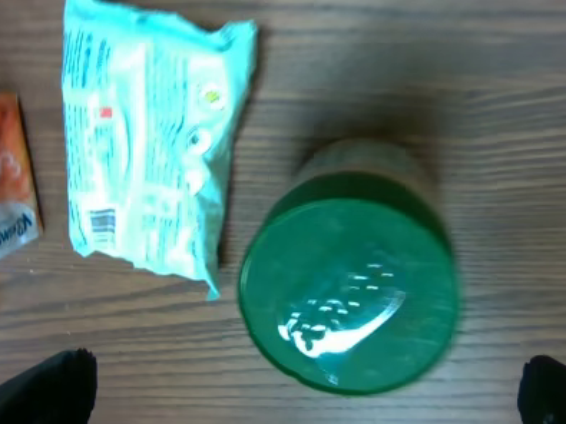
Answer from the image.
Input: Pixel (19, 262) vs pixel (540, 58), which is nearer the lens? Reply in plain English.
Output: The nearer one is pixel (540, 58).
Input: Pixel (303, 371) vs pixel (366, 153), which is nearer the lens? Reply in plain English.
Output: The nearer one is pixel (303, 371).
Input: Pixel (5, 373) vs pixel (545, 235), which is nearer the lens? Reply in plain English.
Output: The nearer one is pixel (545, 235).
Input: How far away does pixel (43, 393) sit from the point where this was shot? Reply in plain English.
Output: Roughly 8.1 cm from the viewpoint.
